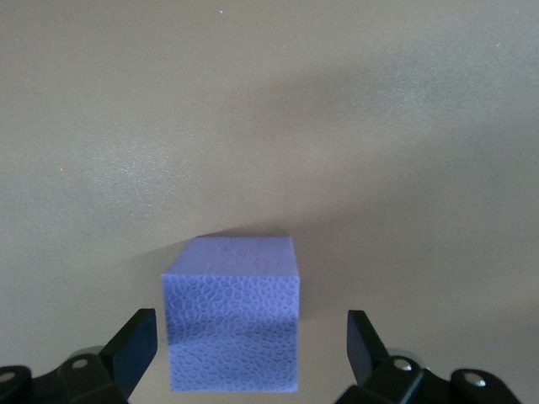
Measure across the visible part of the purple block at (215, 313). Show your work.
Physical size ≈ 5.9 cm
Edge pixels: (165, 313), (298, 314)
Size in pixels = √((298 − 165)² + (314 − 313)²) = 133 px
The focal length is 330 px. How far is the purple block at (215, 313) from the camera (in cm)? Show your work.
Distance from the camera = focal length × physical size / size in pixels = 330 × 5.9 / 133 = 14.6 cm
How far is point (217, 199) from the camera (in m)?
0.196
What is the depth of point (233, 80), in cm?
18.3
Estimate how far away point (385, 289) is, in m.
0.208
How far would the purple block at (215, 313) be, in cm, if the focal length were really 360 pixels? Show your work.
Distance from the camera = focal length × physical size / size in pixels = 360 × 5.9 / 133 = 16.0 cm
